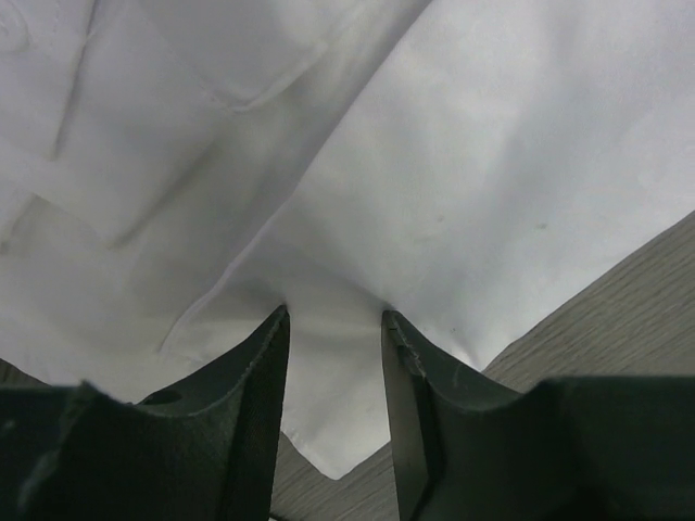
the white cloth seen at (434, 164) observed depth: 11.3 cm
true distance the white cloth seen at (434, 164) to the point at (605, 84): 4.4 cm
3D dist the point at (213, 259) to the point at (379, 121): 6.6 cm
